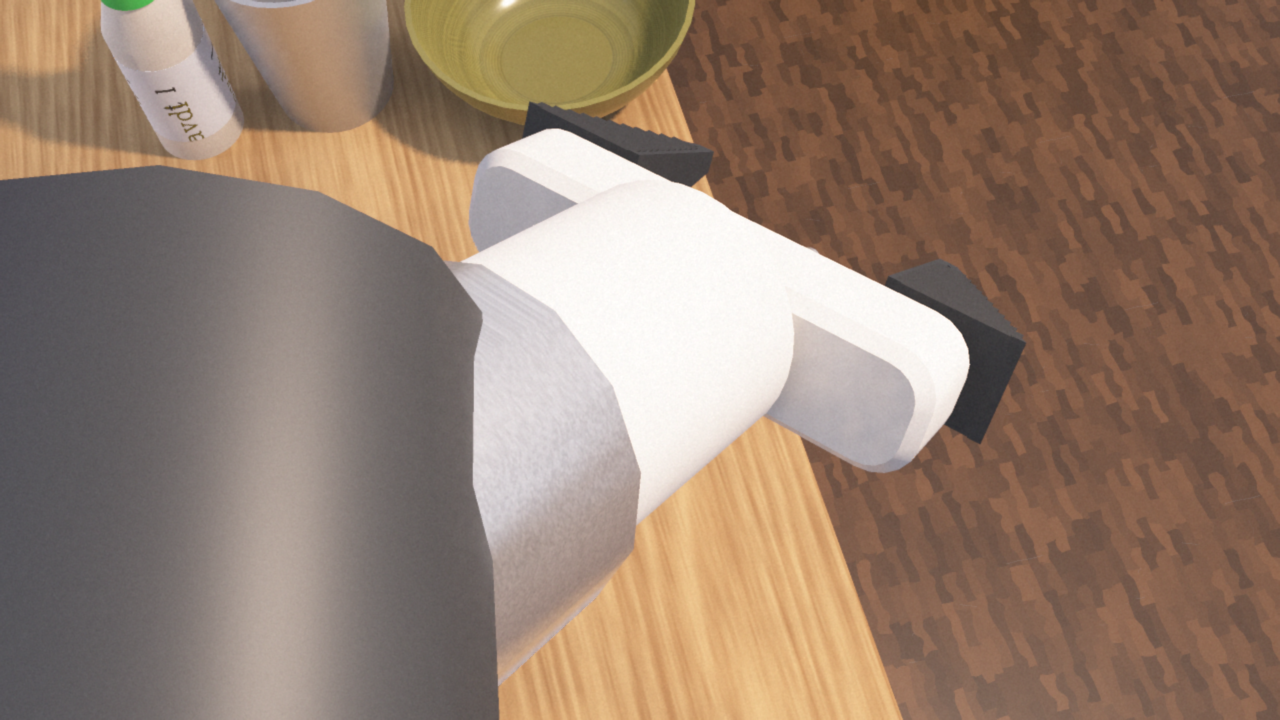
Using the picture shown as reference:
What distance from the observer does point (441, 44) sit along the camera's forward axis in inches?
26.48

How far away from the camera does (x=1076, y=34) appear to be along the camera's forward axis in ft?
4.835

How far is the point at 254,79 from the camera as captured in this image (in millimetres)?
696

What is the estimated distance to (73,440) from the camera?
6.21 inches

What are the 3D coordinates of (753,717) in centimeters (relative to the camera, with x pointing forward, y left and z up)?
(53.7, -4.5, -14.2)

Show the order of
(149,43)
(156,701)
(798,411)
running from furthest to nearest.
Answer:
(149,43)
(798,411)
(156,701)

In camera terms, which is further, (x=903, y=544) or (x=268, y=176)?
(x=903, y=544)

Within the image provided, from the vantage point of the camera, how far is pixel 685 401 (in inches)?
9.76

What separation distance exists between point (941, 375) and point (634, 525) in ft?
0.273

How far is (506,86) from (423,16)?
0.053 metres

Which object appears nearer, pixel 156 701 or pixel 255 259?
pixel 156 701

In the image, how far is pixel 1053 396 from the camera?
1.268 meters

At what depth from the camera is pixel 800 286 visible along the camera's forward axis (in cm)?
28.8

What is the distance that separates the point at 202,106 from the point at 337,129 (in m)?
0.066

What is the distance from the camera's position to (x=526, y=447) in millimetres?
205

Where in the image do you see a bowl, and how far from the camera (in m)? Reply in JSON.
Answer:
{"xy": [547, 50], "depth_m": 0.696}

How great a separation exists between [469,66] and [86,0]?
0.219 m

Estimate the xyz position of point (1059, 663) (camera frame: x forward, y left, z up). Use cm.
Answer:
(114.9, -35.6, -25.8)
